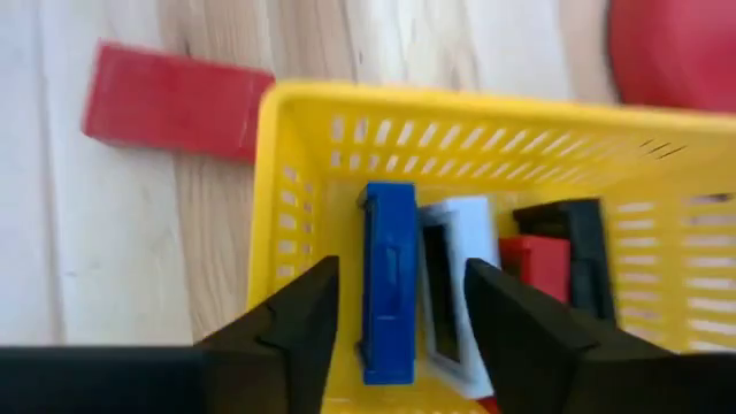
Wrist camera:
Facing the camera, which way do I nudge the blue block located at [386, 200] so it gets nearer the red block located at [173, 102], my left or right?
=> right
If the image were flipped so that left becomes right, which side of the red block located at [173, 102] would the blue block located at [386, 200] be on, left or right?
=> left
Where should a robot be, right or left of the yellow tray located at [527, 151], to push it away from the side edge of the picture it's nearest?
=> right
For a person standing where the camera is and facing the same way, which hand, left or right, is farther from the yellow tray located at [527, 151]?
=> left
